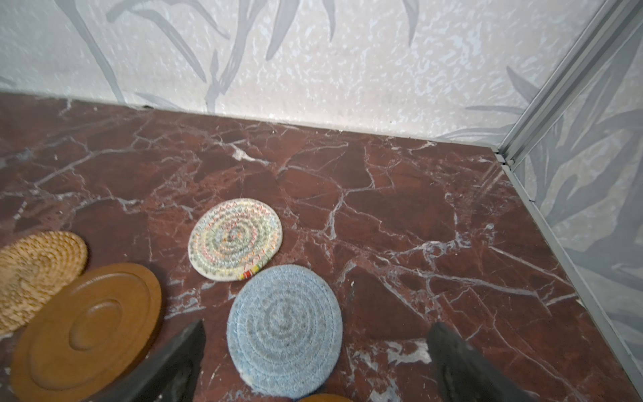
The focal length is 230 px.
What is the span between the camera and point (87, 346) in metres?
0.197

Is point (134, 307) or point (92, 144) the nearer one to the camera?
point (134, 307)

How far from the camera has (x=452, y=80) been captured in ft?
1.280

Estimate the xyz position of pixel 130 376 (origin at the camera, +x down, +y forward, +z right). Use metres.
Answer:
(0.047, 0.066, -0.054)

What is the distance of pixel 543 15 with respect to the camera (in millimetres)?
321

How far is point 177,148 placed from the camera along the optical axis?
14.81 inches

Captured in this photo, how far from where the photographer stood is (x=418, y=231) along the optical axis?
29.2cm

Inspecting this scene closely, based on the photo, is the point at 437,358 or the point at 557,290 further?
the point at 557,290

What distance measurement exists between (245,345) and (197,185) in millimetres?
220

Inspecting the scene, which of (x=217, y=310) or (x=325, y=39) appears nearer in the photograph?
(x=217, y=310)

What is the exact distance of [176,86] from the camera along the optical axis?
1.503 feet

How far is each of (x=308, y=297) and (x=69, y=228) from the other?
301 mm

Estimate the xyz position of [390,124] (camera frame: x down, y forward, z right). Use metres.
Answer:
(-0.148, 0.457, 0.155)

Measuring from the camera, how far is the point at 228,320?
212mm

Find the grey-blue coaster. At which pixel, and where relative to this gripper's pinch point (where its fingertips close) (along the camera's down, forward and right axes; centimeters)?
(285,331), offset (5.9, 11.3, -2.7)

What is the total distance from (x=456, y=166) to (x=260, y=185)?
0.322 meters

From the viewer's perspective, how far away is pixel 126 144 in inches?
14.86

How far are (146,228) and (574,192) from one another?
597 millimetres
